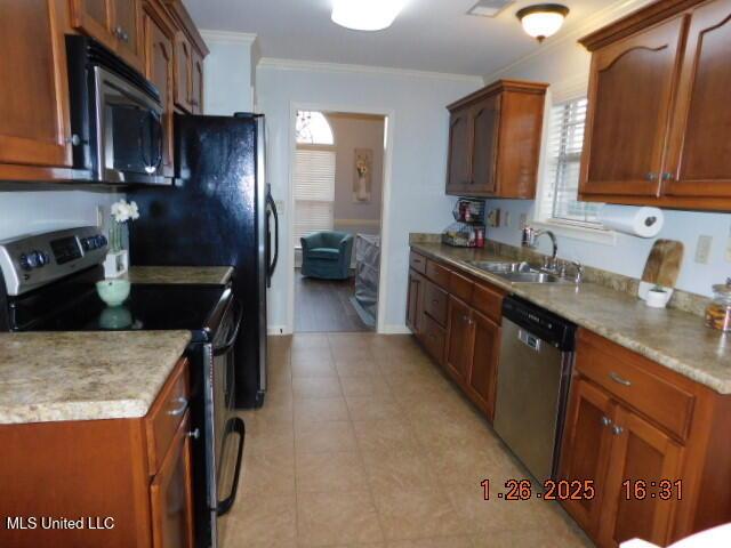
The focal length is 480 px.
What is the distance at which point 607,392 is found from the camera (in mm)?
1783

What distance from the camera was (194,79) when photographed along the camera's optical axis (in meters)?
3.06

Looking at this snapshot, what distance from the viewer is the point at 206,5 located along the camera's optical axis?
113 inches

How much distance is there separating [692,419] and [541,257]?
6.61ft

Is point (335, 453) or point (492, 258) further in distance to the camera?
point (492, 258)

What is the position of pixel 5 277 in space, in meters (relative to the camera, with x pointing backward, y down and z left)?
(-1.46, 0.01, 1.10)

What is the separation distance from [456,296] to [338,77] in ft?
7.40

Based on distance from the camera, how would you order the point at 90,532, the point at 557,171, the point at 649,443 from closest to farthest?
the point at 90,532 → the point at 649,443 → the point at 557,171

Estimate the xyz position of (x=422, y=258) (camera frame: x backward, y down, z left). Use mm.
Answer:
(-4105, -132, -484)

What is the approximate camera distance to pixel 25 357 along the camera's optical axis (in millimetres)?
1238

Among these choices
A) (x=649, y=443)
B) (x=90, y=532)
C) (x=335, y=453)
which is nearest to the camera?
(x=90, y=532)

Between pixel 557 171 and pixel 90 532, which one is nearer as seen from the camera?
pixel 90 532

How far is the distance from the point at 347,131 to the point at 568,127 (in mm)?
5215

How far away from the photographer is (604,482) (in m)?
1.78

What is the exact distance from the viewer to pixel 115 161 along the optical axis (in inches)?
59.0

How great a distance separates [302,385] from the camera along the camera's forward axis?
335 centimetres

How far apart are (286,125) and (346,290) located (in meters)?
2.84

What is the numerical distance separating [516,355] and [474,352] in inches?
22.9

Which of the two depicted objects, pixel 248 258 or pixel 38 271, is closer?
pixel 38 271

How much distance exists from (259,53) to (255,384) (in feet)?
8.57

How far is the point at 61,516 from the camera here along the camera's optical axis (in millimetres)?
1044

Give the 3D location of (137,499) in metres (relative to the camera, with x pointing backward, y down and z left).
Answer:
(-1.08, 0.51, 0.51)

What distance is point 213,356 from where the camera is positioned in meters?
1.65
